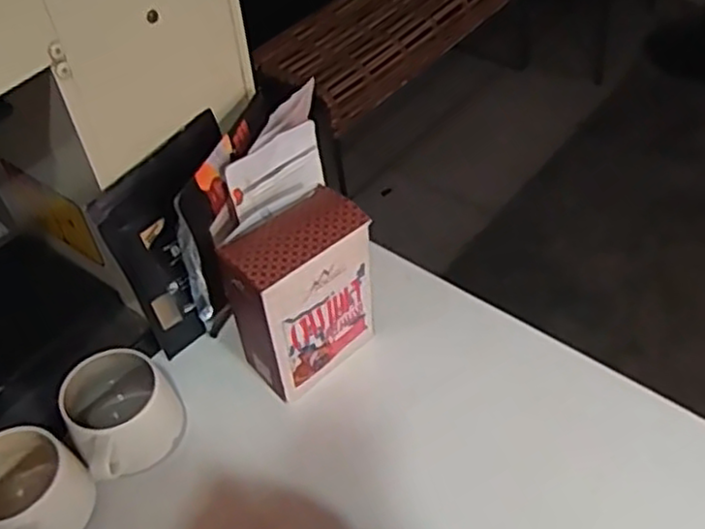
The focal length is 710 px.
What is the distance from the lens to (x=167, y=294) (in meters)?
0.615

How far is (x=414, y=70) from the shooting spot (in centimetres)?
185.3

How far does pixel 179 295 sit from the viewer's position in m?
0.624

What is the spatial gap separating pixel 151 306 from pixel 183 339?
0.203 feet

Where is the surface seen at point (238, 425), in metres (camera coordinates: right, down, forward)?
(-0.097, 0.138, 0.608)

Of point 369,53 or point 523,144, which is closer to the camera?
point 369,53

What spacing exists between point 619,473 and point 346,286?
0.265 m

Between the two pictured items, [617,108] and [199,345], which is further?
[617,108]

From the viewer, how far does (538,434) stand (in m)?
0.590

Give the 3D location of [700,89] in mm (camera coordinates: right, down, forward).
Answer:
(1042, -523, 2132)

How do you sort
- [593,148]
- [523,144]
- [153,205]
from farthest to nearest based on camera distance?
[523,144] → [593,148] → [153,205]

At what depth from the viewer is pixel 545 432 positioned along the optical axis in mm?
591

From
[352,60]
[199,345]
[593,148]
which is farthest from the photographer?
[593,148]

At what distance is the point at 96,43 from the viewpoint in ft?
1.867

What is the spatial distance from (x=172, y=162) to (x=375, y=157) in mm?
1625

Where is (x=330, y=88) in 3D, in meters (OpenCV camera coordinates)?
(-0.052, -0.416, 1.685)

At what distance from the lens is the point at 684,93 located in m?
2.135

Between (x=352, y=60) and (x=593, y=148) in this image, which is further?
(x=593, y=148)

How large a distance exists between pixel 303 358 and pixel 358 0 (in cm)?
147.9

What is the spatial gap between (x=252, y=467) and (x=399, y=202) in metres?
1.547

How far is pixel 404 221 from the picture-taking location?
2082 millimetres

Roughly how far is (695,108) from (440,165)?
2.522 ft

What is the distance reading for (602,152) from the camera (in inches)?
80.31
